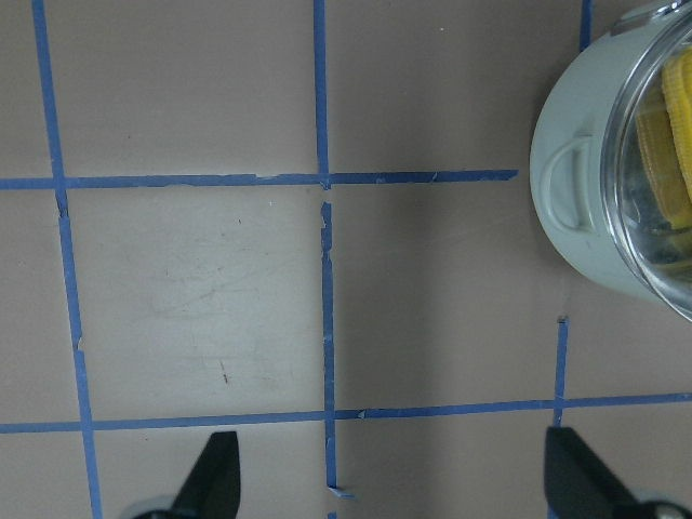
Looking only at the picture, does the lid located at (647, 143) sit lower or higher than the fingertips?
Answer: higher
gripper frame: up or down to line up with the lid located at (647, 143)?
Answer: up
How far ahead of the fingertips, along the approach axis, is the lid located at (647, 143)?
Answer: 30.0 centimeters
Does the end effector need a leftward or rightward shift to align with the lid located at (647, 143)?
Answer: right
